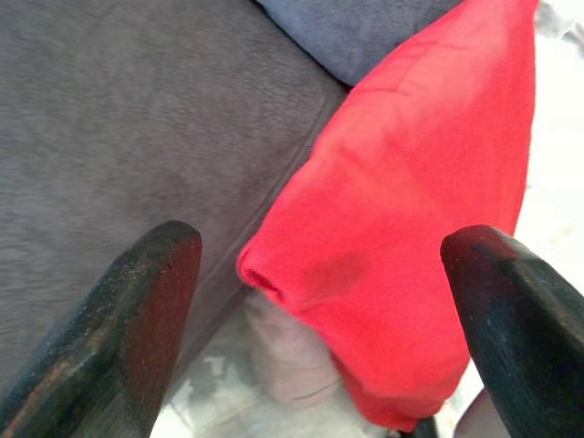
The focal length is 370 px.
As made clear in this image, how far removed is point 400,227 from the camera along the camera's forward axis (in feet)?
0.603

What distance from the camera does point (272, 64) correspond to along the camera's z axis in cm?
23.6

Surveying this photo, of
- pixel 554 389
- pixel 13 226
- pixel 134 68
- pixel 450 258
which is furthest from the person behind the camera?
pixel 134 68

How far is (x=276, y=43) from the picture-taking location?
24.2cm

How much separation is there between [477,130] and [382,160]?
2.65 inches

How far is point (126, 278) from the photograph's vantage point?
0.226 feet

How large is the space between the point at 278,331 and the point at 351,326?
0.390 ft

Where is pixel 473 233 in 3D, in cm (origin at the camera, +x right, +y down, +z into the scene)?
(4.5, 0.3, 9.1)

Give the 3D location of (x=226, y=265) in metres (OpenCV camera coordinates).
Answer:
(-0.041, 0.028, 0.226)

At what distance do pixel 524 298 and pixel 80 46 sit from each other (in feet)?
0.718

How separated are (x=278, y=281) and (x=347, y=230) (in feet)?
0.126

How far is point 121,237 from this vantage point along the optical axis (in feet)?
0.594

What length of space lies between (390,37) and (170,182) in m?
0.161

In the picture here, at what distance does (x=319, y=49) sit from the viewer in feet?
0.813

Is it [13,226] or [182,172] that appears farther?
[182,172]

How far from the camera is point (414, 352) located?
0.895 feet

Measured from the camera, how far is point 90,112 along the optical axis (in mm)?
180

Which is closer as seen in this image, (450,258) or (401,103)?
(450,258)

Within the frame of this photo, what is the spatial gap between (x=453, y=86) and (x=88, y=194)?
0.189 m

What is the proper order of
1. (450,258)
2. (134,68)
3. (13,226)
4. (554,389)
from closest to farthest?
(554,389) → (450,258) → (13,226) → (134,68)

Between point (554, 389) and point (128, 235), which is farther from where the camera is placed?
point (128, 235)

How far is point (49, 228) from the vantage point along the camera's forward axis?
0.545ft

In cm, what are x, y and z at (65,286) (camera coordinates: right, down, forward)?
(-10.5, 3.0, 16.9)
